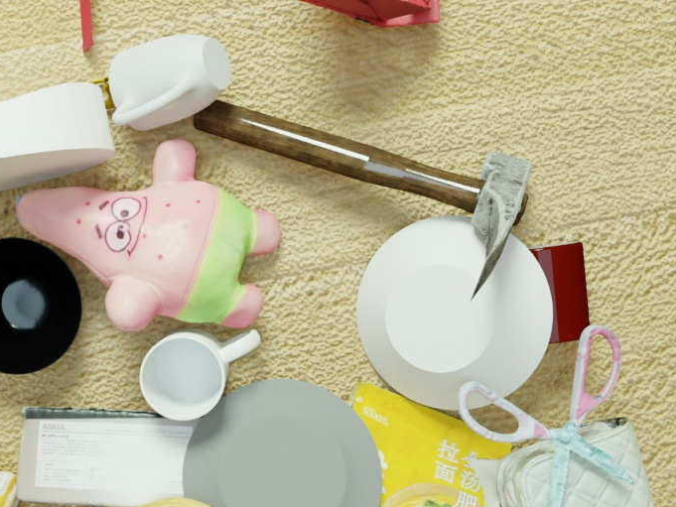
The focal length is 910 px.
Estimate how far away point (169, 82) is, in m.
0.741
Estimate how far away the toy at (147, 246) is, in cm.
80.6
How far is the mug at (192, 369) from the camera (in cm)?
82.3
